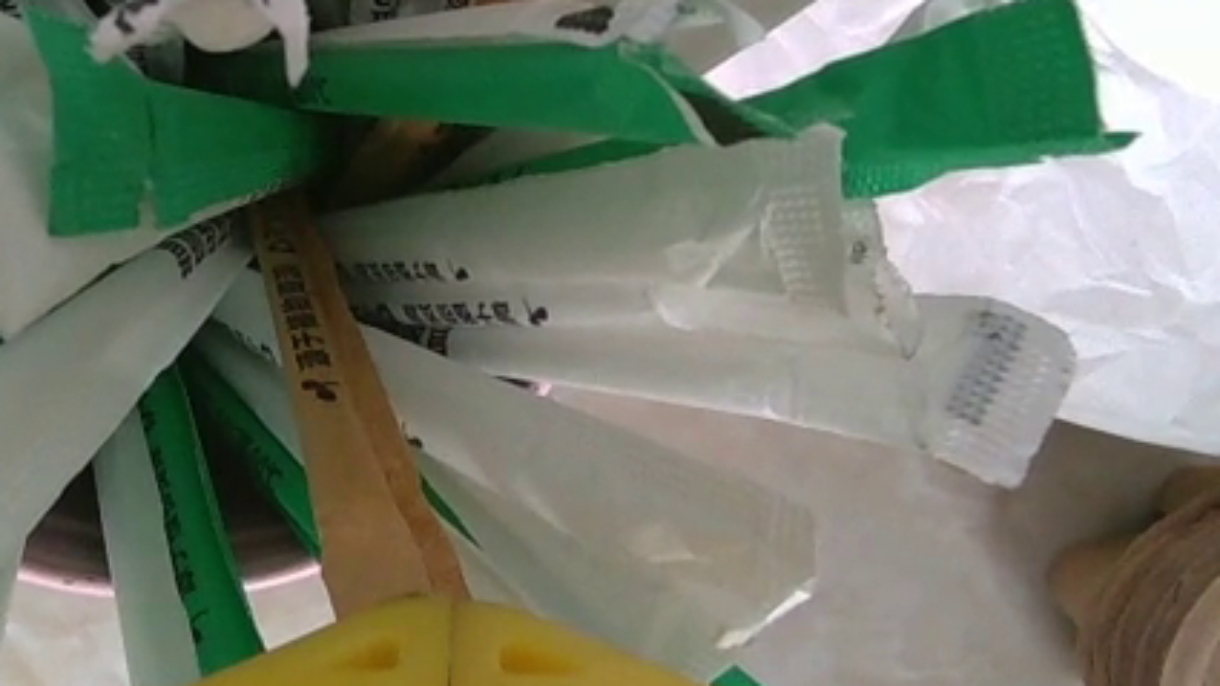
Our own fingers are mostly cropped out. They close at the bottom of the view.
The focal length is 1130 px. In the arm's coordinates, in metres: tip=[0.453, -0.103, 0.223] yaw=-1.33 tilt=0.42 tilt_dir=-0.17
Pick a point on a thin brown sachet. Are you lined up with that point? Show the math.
Thin brown sachet: at (348, 409)
Where the gripper would land: (416, 566)
Error right in the image ≈ -0.007 m
Error up in the image ≈ 0.016 m
Image right, in the arm's axes = (cos(yaw), sin(yaw)) = (cos(-1.33), sin(-1.33)) = (0.238, -0.971)
Image up, in the arm's axes = (-sin(yaw), cos(yaw)) = (0.971, 0.238)
Move = error right × image right + error up × image up = -0.007 × (0.238, -0.971) + 0.016 × (0.971, 0.238) = (0.014, 0.011) m
Goal = tip + move = (0.453, -0.103) + (0.014, 0.011) = (0.467, -0.092) m
Distance to move = √(0.014² + 0.011²) = 0.018 m
Lined up (within 0.02 m)? 0.018 < 0.02, so yes
